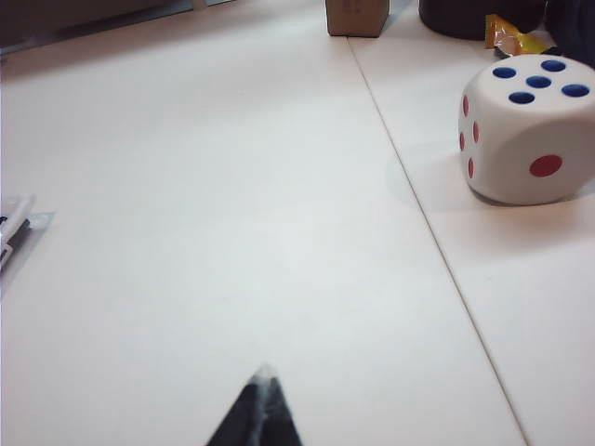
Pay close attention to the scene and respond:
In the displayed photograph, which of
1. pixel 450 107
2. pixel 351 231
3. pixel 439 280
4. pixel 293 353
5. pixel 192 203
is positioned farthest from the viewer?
pixel 450 107

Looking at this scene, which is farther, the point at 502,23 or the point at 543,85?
the point at 502,23

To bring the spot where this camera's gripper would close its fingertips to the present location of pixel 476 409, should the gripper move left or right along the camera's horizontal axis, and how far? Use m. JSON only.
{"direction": "right", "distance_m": 0.103}

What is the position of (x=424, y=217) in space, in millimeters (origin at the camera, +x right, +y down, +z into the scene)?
(95, -3, 332)

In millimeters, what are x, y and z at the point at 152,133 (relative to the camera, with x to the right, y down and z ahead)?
(-169, -99, 477)

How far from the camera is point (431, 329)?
26.7cm

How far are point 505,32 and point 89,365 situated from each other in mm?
511

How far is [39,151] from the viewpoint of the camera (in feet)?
1.599

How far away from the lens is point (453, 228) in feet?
1.051

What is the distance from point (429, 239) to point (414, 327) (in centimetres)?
7.6

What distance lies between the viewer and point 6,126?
53.9 centimetres

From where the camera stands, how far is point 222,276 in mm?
323

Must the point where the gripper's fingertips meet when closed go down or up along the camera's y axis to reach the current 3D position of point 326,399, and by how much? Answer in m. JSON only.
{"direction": "down", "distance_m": 0.066}

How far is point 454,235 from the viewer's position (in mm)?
315

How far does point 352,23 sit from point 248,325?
42.2 cm

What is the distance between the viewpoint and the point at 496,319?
0.867ft

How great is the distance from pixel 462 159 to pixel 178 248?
0.249 m

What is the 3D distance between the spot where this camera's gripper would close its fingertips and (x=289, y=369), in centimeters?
17.6

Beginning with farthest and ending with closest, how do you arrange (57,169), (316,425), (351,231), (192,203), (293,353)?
(57,169), (192,203), (351,231), (293,353), (316,425)

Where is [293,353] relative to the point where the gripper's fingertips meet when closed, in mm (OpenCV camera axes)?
(3, 47, 174)

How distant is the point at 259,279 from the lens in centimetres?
31.6

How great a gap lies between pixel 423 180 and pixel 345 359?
17.3cm

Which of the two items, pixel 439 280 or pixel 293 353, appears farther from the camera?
pixel 439 280

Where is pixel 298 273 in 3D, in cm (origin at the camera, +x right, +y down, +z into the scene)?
(-0.3, 3.9, 31.3)

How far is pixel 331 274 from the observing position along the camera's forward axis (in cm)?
30.8

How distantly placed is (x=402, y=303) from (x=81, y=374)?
8.65 inches

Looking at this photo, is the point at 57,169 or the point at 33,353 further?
the point at 57,169
